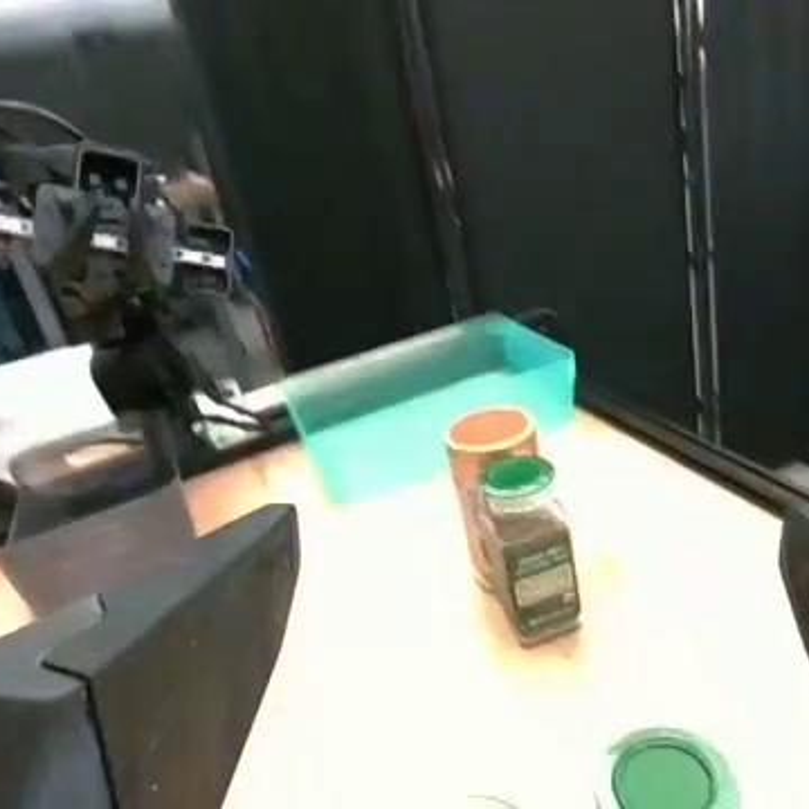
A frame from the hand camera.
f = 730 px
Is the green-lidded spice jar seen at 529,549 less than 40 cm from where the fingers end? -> yes
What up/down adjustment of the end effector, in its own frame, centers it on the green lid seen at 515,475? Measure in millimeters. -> 122 down
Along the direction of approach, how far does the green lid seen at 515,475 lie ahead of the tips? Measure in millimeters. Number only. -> 273
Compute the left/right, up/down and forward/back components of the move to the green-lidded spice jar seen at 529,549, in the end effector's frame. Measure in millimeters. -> 22 to the right, 161 down, 259 forward
